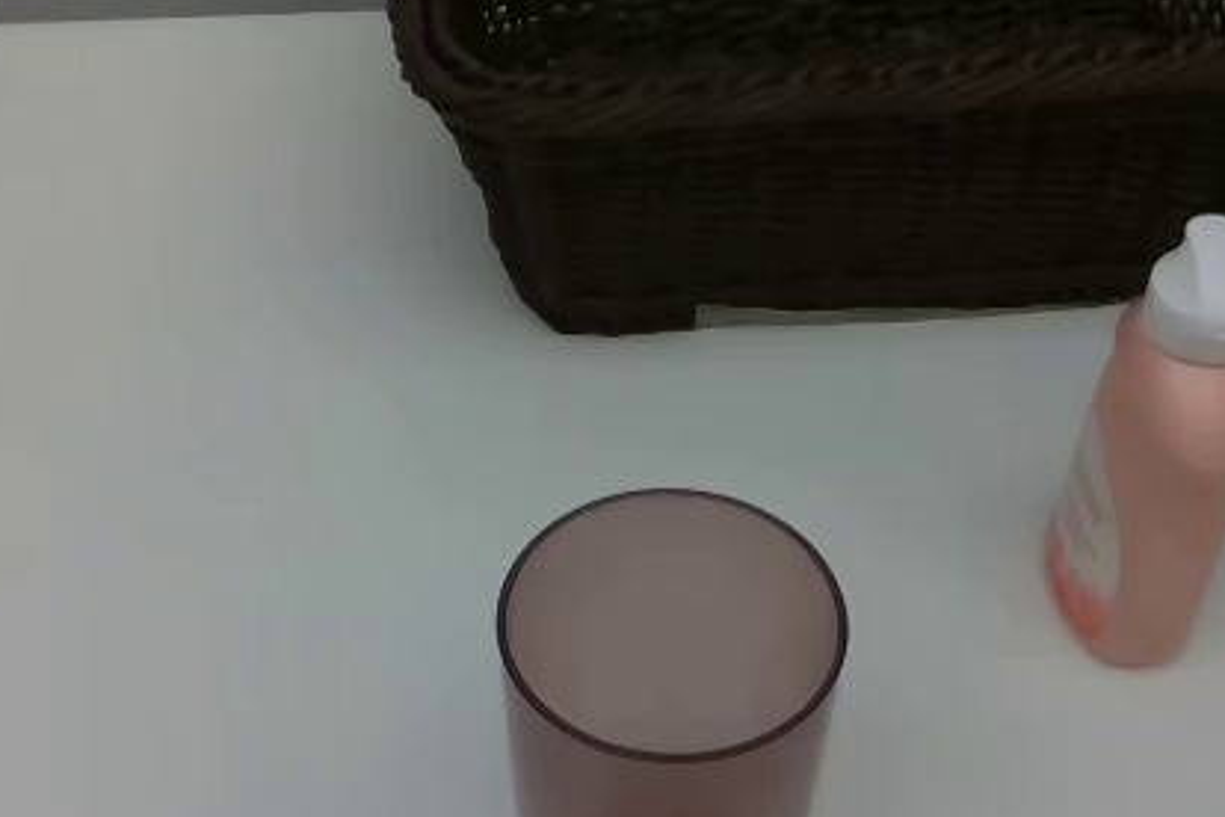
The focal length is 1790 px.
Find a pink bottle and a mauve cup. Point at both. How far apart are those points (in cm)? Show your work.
Pink bottle: pixel (1158, 451), depth ≈ 42.2 cm
Mauve cup: pixel (670, 717), depth ≈ 41.3 cm
Offset in the image plane ≈ 13.0 cm
Depth offset = 42.2 − 41.3 = 0.9 cm
Straight-line distance = √(offset in the image plane² + depth offset²) = √(13.0² + 0.9²) = 13.0 cm
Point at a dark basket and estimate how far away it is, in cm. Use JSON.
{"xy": [915, 155], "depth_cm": 49.5}
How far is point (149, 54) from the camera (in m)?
0.641
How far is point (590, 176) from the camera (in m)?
0.487
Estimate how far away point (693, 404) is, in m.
0.533
